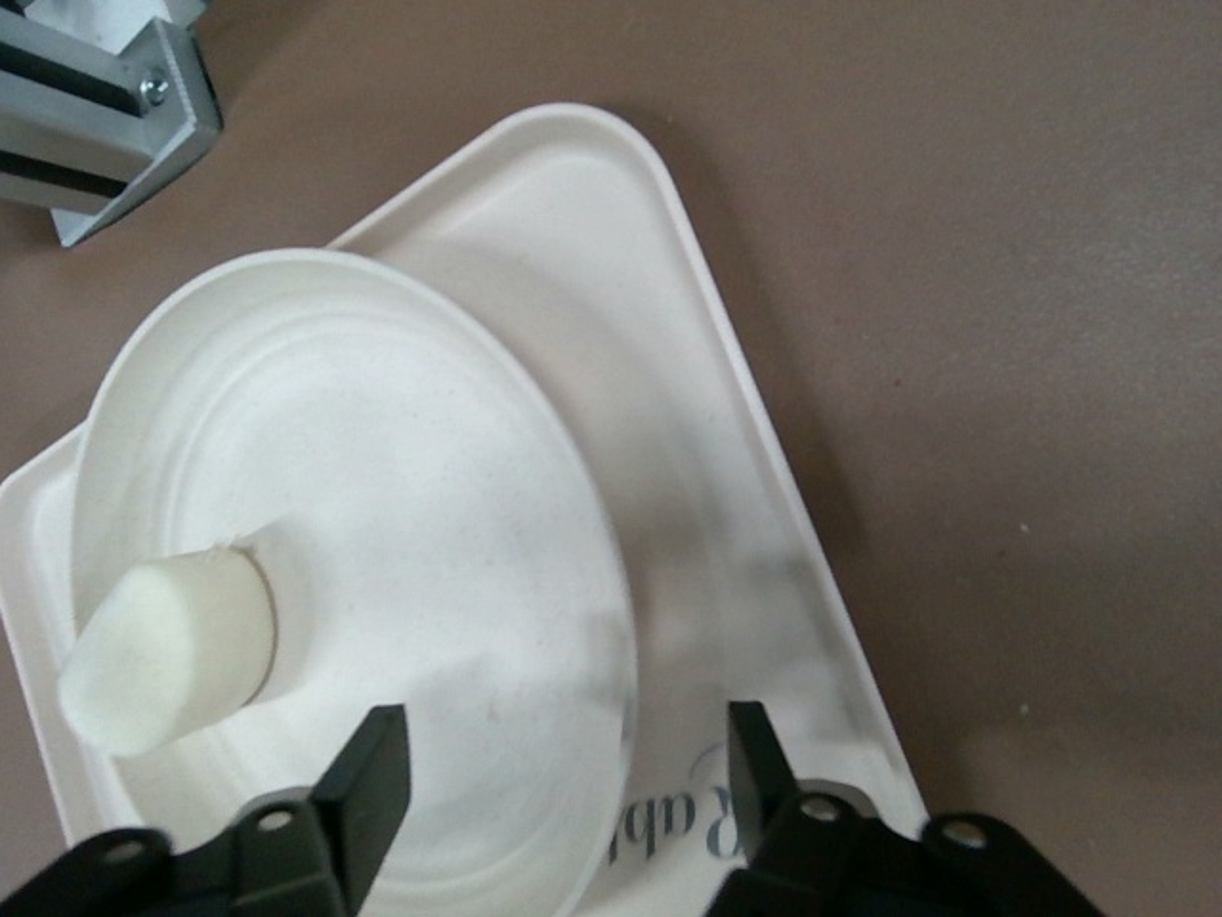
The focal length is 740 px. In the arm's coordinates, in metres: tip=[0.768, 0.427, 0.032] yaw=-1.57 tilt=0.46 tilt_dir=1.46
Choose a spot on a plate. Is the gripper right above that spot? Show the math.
Plate: pixel (308, 411)
Spot straight below the gripper: (617, 691)
Offset right in the image ≈ -0.096 m
Offset up in the image ≈ 0.071 m
Image right, in the arm's axes = (cos(yaw), sin(yaw)) = (cos(-1.57), sin(-1.57)) = (0.001, -1.000)
Image up, in the arm's axes = (-sin(yaw), cos(yaw)) = (1.000, 0.001)
Move = offset right × image right + offset up × image up = -0.096 × (0.001, -1.000) + 0.071 × (1.000, 0.001) = (0.071, 0.096) m
Goal = tip + move = (0.768, 0.427) + (0.071, 0.096) = (0.839, 0.523) m
Distance to move = √(0.071² + 0.096²) = 0.119 m
Lined up (within 0.02 m)? 0.119 ≥ 0.02, so no
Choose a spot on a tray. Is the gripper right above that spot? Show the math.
Tray: pixel (548, 228)
Spot straight below the gripper: (617, 691)
Offset right in the image ≈ -0.017 m
Offset up in the image ≈ 0.117 m
Image right, in the arm's axes = (cos(yaw), sin(yaw)) = (cos(-1.57), sin(-1.57)) = (0.001, -1.000)
Image up, in the arm's axes = (-sin(yaw), cos(yaw)) = (1.000, 0.001)
Move = offset right × image right + offset up × image up = -0.017 × (0.001, -1.000) + 0.117 × (1.000, 0.001) = (0.117, 0.017) m
Goal = tip + move = (0.768, 0.427) + (0.117, 0.017) = (0.885, 0.444) m
Distance to move = √(0.117² + 0.017²) = 0.118 m
Lined up (within 0.02 m)? 0.118 ≥ 0.02, so no
